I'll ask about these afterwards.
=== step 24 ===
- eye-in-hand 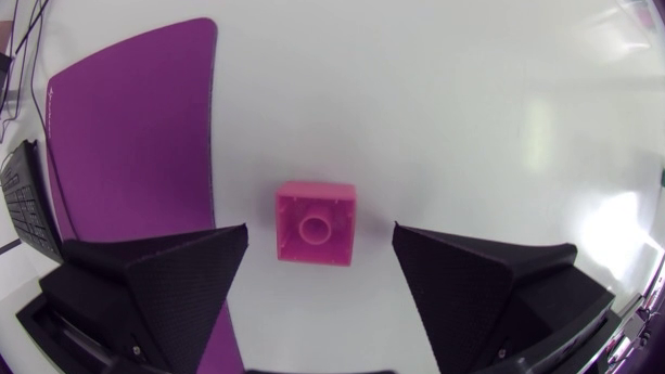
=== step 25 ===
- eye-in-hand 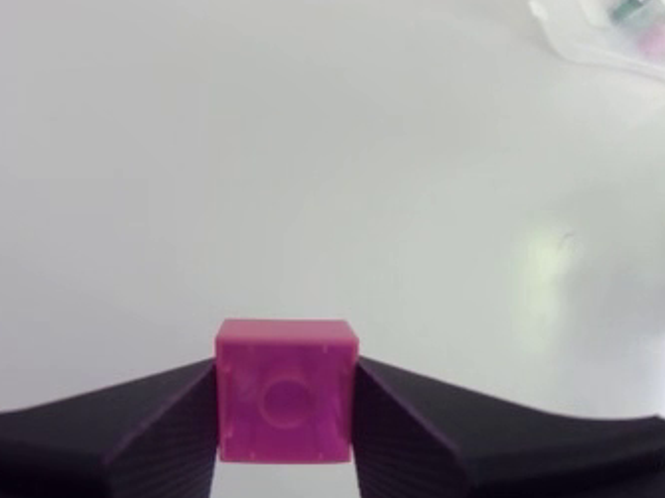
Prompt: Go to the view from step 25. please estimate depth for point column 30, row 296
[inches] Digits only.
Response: 7.2

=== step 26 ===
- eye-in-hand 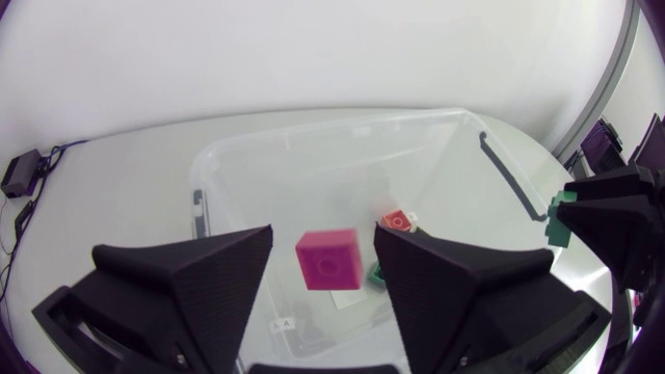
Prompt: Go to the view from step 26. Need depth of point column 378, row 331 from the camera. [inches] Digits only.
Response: 9.0

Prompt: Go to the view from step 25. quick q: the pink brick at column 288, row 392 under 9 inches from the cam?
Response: Yes

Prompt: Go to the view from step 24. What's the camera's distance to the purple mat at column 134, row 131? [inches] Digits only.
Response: 4.6

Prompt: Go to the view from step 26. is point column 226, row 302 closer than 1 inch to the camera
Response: No

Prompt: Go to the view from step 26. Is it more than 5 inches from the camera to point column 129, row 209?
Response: Yes

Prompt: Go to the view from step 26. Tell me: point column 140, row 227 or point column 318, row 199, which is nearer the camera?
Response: point column 318, row 199

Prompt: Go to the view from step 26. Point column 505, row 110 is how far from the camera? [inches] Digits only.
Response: 24.9

